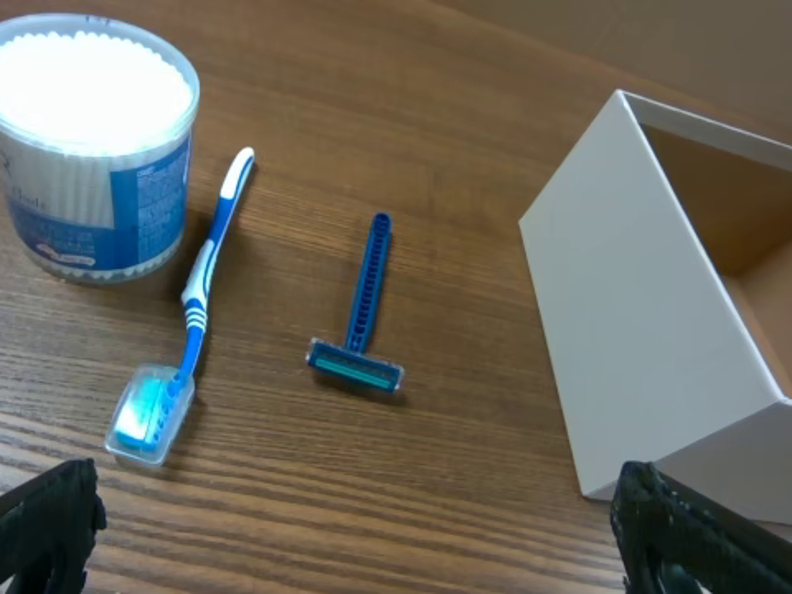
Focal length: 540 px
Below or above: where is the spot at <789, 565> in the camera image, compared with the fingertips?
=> below
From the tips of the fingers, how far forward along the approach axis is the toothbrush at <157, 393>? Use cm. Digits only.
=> 9.5
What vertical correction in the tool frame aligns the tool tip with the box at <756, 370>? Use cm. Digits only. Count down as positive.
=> 2.7
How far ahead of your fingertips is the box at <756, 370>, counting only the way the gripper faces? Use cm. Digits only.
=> 7.7
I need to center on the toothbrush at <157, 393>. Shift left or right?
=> left
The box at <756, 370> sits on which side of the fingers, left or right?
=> right
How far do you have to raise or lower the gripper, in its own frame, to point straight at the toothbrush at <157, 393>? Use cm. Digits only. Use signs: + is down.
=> 4.9
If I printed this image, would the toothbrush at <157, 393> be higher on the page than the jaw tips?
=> yes
